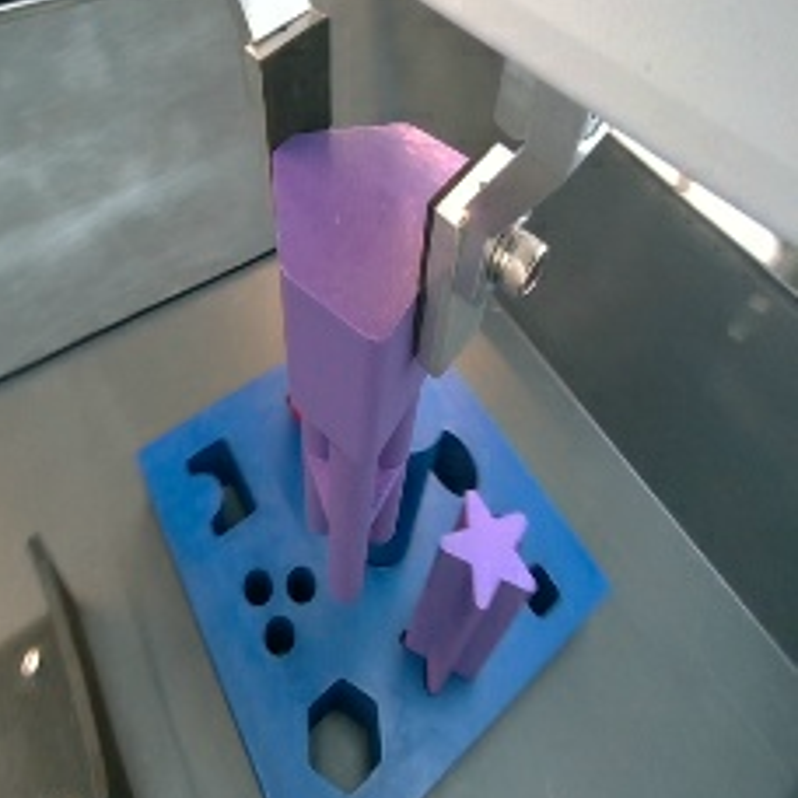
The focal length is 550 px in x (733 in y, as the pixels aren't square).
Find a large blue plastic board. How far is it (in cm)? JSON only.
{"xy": [222, 547], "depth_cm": 34.3}
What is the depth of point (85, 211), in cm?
46.7
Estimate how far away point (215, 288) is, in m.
0.516
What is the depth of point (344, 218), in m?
0.130
